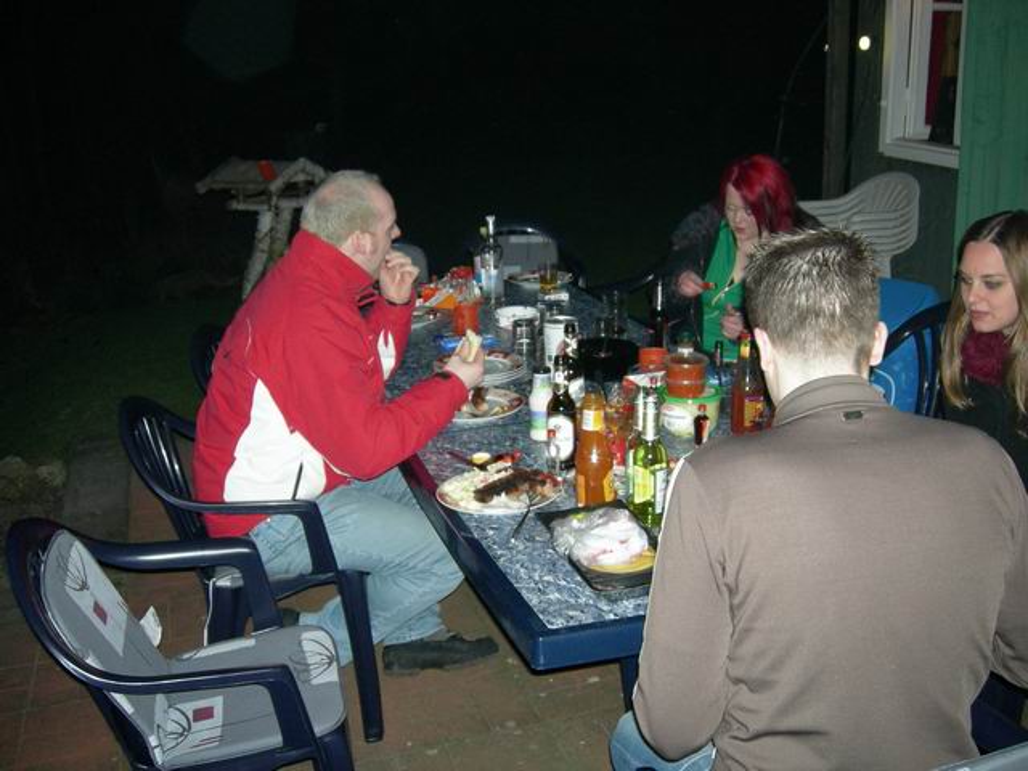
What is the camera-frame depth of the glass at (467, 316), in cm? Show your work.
Edges: (463, 301), (463, 335)
Physical size across the view ≈ 10.5 cm
Size in the image = 335 - 301 = 34 px
Focal length ≈ 1070 px
Distance = focal length · physical size / size in the image = 1070 · 10.5 / 34 = 330.4 cm
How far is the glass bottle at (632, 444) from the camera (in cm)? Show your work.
Edges: (642, 386), (628, 504)
Physical size across the view ≈ 23.3 cm
Size in the image = √((642 - 628)² + (504 - 386)²) = 119 px
Distance = focal length · physical size / size in the image = 1070 · 23.3 / 119 = 209.5 cm
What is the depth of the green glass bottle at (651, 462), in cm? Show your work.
Edges: (652, 388), (652, 534)
Physical size across the view ≈ 26.1 cm
Size in the image = 534 - 388 = 146 px
Distance = focal length · physical size / size in the image = 1070 · 26.1 / 146 = 191.3 cm
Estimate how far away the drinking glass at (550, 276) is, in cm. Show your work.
Edges: (548, 263), (549, 293)
Physical size across the view ≈ 10.6 cm
Size in the image = √((549 - 548)² + (293 - 263)²) = 30 px
Distance = focal length · physical size / size in the image = 1070 · 10.6 / 30 = 378.1 cm
